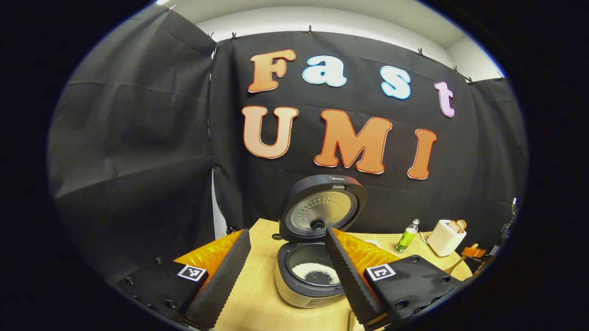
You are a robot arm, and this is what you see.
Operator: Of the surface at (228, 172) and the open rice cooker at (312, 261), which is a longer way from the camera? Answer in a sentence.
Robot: Ranking the surface at (228, 172) and the open rice cooker at (312, 261) by depth, the farther comes out as the surface at (228, 172).
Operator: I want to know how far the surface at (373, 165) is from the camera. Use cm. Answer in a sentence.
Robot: Looking through the camera, the surface at (373, 165) is about 76.8cm away.
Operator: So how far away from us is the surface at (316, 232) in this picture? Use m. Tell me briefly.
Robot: The camera is separated from the surface at (316, 232) by 0.455m.
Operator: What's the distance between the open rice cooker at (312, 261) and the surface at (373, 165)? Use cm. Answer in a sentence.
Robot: The direct distance between the open rice cooker at (312, 261) and the surface at (373, 165) works out to 59.5cm.
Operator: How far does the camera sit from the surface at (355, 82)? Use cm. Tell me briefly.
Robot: The surface at (355, 82) sits 71.2cm from the camera.
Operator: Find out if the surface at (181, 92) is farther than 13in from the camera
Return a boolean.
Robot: true
